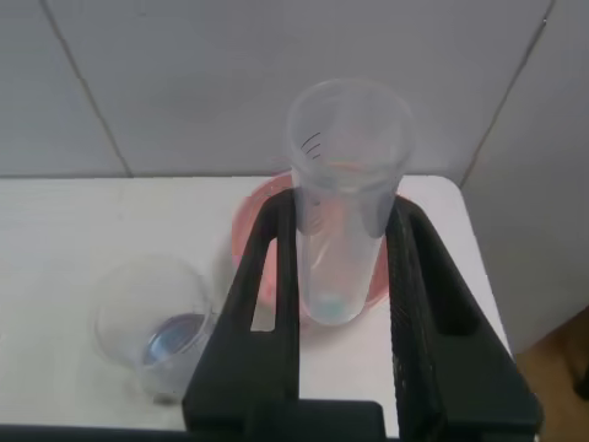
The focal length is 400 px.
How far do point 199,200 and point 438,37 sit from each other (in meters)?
0.291

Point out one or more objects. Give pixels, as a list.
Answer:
- beaker (157, 325)
- clear tube (341, 172)

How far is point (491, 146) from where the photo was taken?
17.02 inches

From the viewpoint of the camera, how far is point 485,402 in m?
0.064

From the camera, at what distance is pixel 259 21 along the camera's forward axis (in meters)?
0.325

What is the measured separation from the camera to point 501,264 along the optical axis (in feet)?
2.137

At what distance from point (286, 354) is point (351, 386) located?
286 mm

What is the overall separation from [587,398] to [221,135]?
108.9cm

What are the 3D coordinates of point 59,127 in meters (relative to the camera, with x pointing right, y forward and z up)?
(-0.242, 0.418, 0.097)

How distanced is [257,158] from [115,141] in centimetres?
15.2

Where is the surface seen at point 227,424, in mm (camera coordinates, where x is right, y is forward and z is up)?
(-11, 66, -34)

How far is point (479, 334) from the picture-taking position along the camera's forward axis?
3.04 inches

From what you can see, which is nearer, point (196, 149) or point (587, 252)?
point (196, 149)

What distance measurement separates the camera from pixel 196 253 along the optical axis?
16.27 inches

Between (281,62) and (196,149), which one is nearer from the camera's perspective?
(281,62)

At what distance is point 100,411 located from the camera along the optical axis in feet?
1.067

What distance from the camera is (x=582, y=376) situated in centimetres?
97.9

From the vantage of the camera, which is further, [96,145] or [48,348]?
[96,145]
